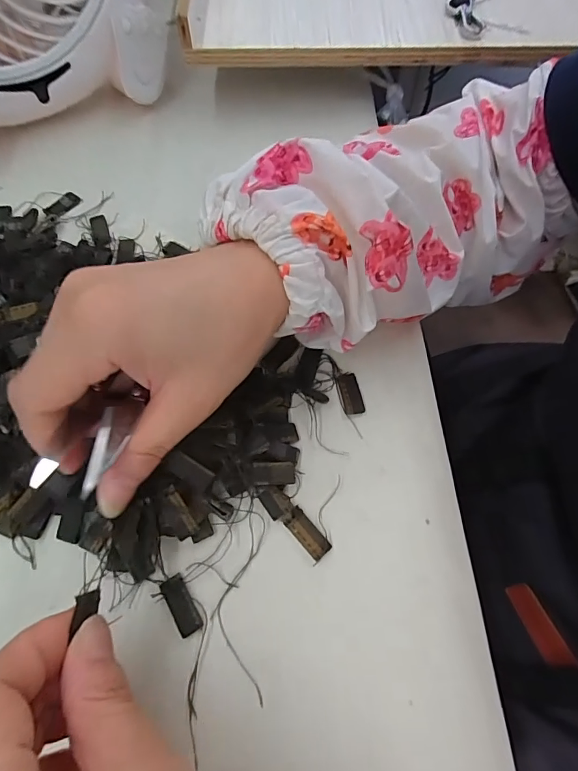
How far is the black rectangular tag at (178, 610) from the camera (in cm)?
18.4
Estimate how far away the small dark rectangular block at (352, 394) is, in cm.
23.0
